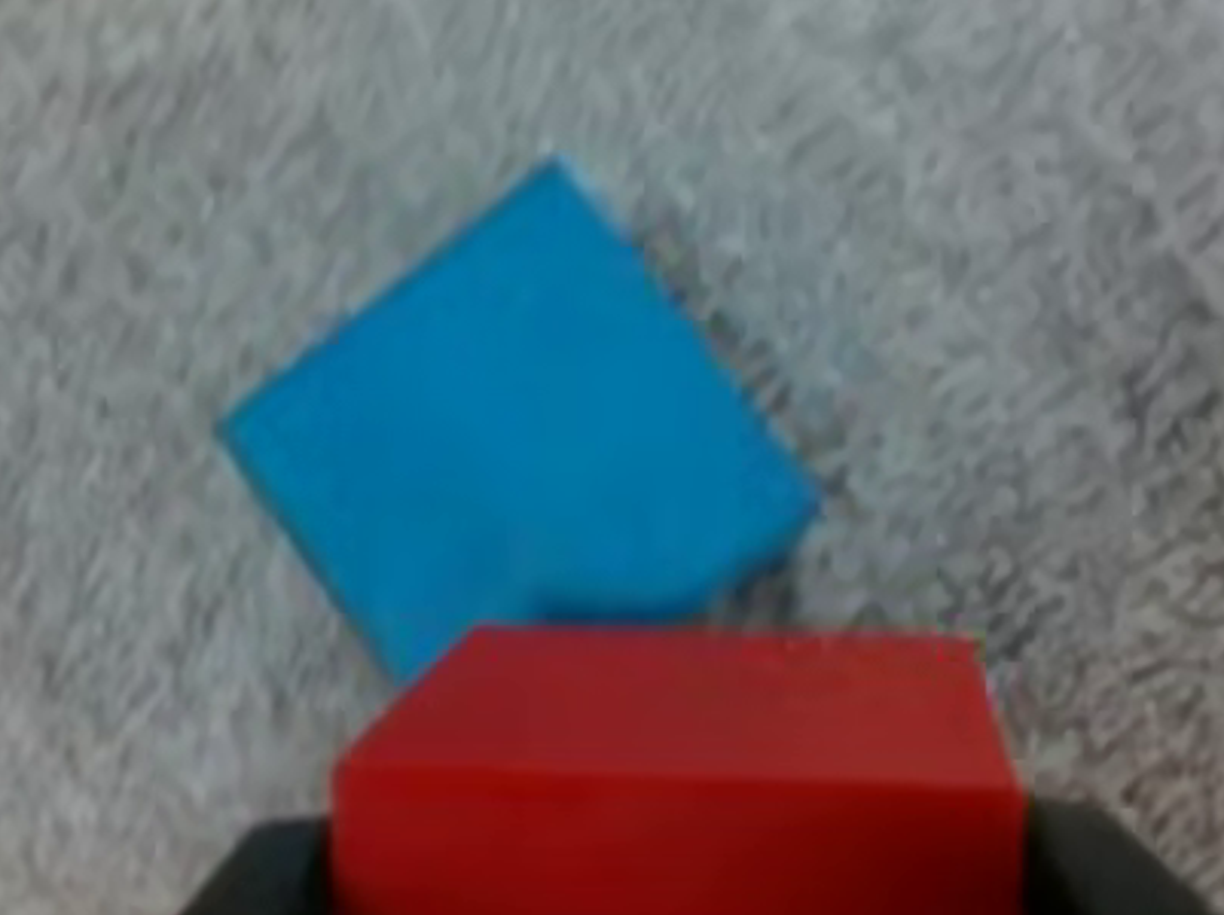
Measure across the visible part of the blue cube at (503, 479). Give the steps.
Physical span ≈ 4.1 cm
Edge pixels: (339, 603), (698, 334)
Span in the image = sqrt((698 - 339)^2 + (603 - 334)^2) = 449 px
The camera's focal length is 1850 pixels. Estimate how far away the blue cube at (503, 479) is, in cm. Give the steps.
Distance = focal length * physical span / span in the image = 1850 * 4.1 / 449 = 16.9 cm
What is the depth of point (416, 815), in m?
0.106
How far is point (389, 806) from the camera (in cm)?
10.6
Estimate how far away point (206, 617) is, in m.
0.205
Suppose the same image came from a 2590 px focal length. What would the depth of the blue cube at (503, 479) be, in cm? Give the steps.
Distance = focal length * physical span / span in the image = 2590 * 4.1 / 449 = 23.7 cm
